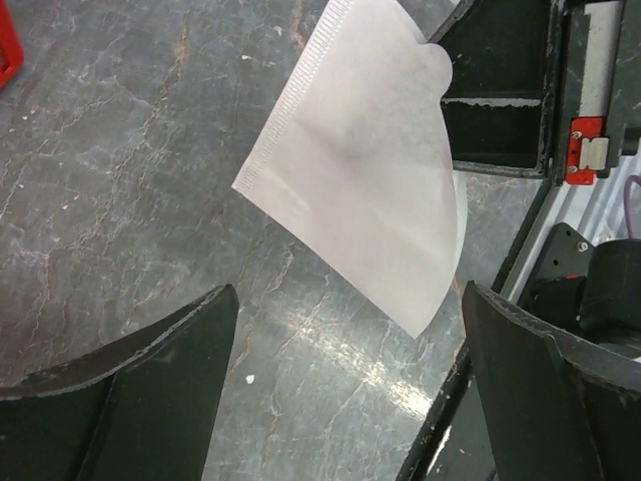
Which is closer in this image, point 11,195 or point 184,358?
point 184,358

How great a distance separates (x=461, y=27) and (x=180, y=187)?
0.28 meters

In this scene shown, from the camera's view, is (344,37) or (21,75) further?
(21,75)

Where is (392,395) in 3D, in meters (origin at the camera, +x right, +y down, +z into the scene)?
(0.063, 0.136, 0.374)

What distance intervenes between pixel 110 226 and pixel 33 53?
0.15 m

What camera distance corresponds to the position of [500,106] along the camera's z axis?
142 mm

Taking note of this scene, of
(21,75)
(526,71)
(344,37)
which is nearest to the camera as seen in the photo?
(526,71)

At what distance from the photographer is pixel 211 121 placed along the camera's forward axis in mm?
389

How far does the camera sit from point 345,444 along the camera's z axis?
0.35 m

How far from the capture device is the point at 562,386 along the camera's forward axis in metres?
0.08

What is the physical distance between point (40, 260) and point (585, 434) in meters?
0.36

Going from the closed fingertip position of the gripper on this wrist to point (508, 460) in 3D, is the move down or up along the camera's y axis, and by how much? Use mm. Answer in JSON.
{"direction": "down", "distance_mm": 36}

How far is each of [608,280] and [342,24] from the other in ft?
0.95

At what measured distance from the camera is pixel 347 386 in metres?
0.37

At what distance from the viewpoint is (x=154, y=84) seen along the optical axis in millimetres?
383

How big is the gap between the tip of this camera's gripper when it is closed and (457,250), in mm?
53

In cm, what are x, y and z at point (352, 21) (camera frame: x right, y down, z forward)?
(1.2, -8.1, 15.9)

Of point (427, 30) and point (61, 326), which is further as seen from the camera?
point (427, 30)

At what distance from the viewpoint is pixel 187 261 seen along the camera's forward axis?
0.36 meters

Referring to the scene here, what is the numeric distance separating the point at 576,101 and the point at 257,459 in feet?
1.07

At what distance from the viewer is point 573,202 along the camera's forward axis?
18.56 inches

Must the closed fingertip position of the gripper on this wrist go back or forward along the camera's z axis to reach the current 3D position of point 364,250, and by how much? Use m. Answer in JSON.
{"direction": "forward", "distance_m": 0.046}

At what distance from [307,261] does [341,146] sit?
21.3 centimetres

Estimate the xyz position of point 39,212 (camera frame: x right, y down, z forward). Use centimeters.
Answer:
(-20.9, -2.1, 33.9)

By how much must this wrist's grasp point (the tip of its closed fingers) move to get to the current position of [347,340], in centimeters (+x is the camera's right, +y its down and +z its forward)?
(1.3, 6.8, 22.6)

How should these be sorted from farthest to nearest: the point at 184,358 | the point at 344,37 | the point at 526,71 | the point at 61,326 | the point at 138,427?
the point at 61,326, the point at 344,37, the point at 526,71, the point at 184,358, the point at 138,427

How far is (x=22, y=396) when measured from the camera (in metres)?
0.06
